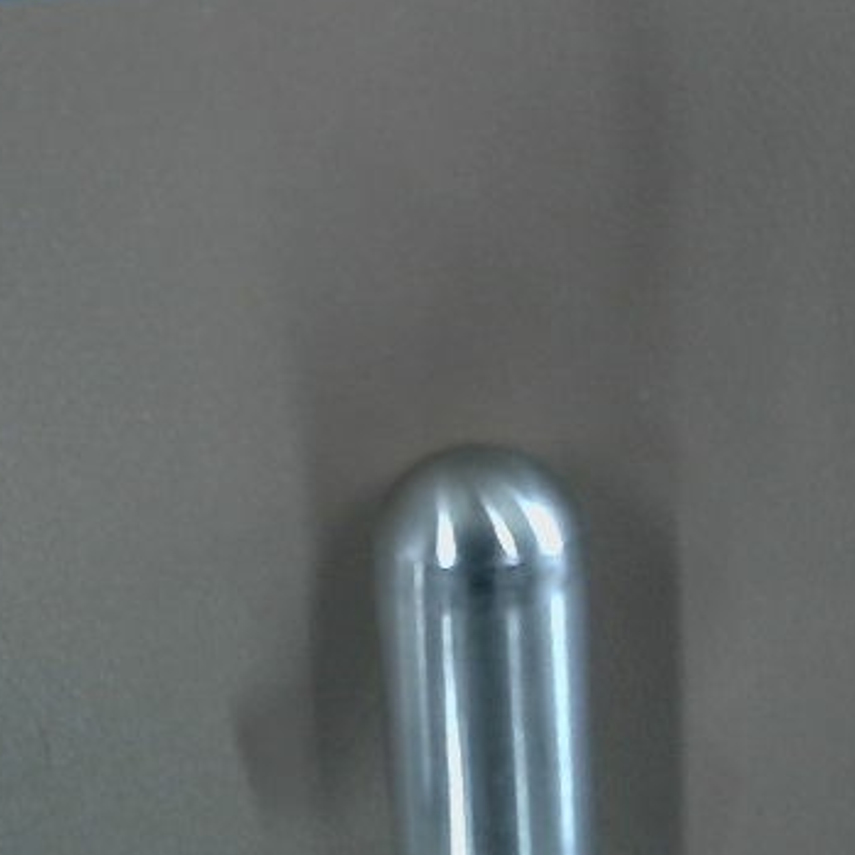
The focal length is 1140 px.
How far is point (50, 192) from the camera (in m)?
0.135
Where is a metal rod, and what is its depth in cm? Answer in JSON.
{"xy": [478, 540], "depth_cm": 13.0}
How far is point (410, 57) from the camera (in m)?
0.129
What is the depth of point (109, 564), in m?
0.148
